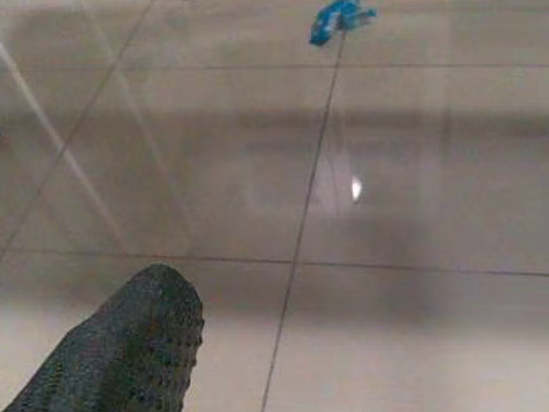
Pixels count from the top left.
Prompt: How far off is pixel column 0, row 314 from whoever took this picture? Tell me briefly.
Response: That's 1.062 m.

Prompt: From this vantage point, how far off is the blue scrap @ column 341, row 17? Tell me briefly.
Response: It's about 1.421 m away.

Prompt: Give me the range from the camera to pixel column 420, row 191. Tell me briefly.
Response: About 1.059 m.

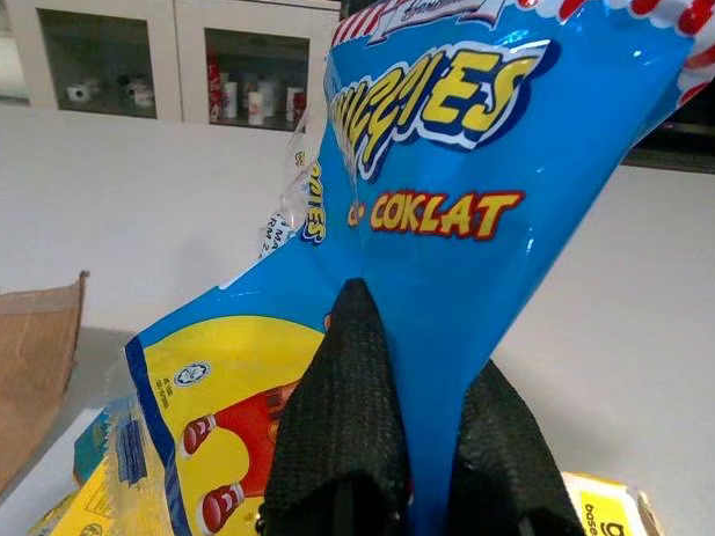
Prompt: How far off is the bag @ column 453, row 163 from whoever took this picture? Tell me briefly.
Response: That's 0.075 m.

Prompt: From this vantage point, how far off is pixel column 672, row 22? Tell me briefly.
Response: It's about 0.063 m away.

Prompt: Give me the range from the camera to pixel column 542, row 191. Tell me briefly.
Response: About 0.064 m.

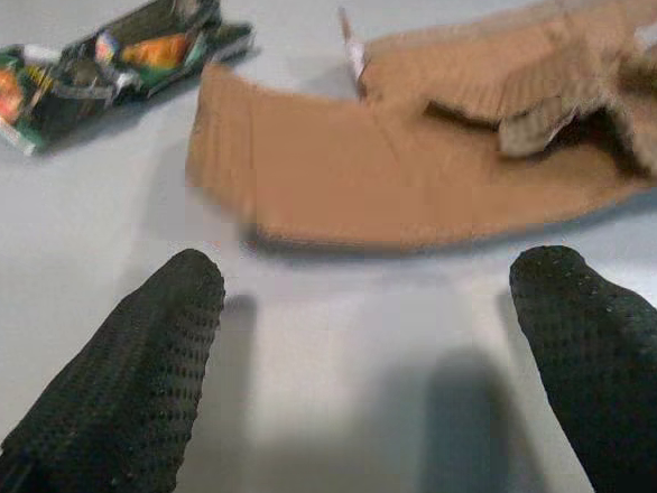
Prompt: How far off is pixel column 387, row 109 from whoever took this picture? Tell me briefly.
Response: That's 0.181 m.

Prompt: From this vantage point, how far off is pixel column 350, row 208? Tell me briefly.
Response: It's about 0.129 m away.

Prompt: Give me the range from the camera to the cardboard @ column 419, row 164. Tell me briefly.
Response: About 0.150 m.

